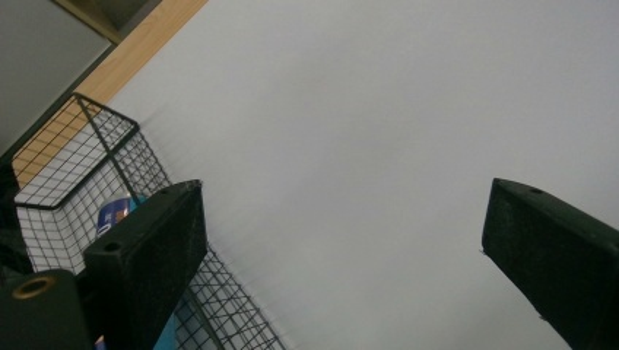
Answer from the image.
- What's the depth of the point at (432, 282) in this frame, in inches? Answer in a sentence.
- Relative to the camera, the point at (432, 282) sits at a depth of 9.1 inches.
- How do the point at (485, 101) and the basket @ (69, 162) compare, which is closer to the camera? Answer in a sentence.
- For the point at (485, 101) versus the basket @ (69, 162), closer to the camera is the point at (485, 101).
- Judge whether the point at (97, 54) lies more than 100 inches away from the camera. Reply YES or NO.
- NO
